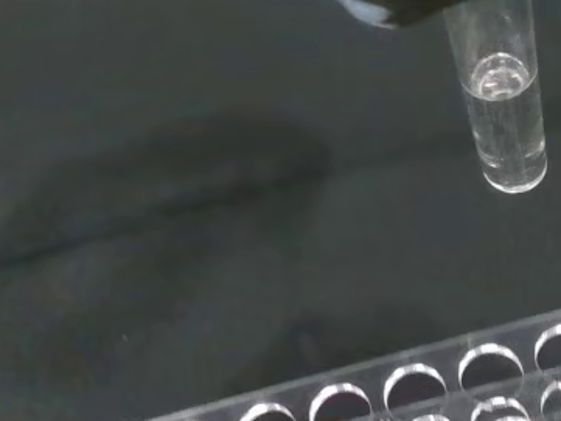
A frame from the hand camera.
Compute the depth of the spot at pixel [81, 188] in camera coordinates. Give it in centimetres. Approx. 48.7 cm.
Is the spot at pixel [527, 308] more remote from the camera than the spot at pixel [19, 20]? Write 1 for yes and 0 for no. 0
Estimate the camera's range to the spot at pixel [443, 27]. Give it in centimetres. Approx. 49.4 cm.
